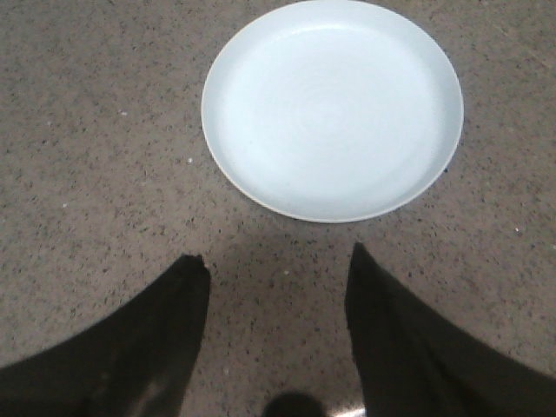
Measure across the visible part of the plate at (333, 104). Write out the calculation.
Real span: about 18.2 cm
Opposite edges: (201, 111), (462, 111)
Apparent span = 462 - 201 = 261 px
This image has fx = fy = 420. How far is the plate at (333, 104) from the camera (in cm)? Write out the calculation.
Depth = focal length * real span / apparent span = 420 * 18.2 / 261 = 29.3 cm
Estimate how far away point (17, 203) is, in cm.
31.1
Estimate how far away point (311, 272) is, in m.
0.280
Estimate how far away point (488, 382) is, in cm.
6.6
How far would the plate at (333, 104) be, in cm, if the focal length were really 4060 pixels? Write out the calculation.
Depth = focal length * real span / apparent span = 4060 * 18.2 / 261 = 283.1 cm
